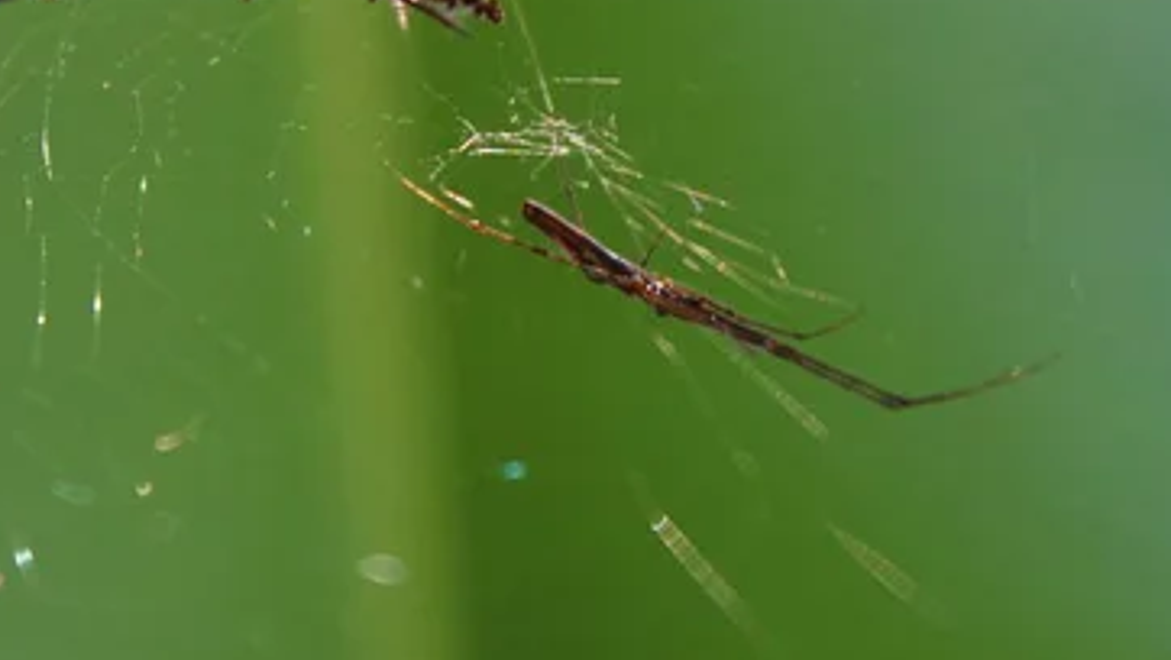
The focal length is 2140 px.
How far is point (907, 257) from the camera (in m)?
0.161
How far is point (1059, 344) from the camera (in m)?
0.159
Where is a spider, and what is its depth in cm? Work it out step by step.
Location: (700, 305)
Edges: (402, 182), (1010, 383)
Size in pixels = sqrt((1010 - 402)**2 + (383 - 182)**2) = 640 px
Actual size ~ 3.4 cm
Distance = focal length * actual size / size in pixels = 2140 * 3.4 / 640 = 11.4 cm
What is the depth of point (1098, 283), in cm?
15.9
